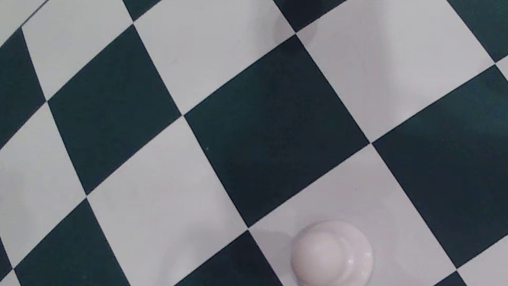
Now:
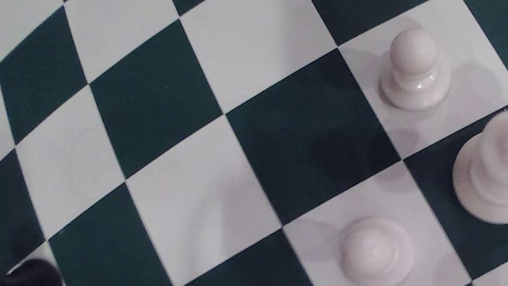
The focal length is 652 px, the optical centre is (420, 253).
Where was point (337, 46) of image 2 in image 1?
[242, 226]
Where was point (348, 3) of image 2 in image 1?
[248, 171]
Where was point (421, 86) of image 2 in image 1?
out of view
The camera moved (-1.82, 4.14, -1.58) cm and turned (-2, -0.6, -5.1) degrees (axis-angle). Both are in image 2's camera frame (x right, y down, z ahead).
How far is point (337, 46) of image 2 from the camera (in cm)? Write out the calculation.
Match in image 1: (242, 226)
Lens distortion: too large to triangulate
Depth by eye ~ 17.0 cm
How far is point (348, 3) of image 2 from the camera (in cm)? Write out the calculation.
Match in image 1: (248, 171)
Lens distortion: too large to triangulate
Depth by eye ~ 17.0 cm
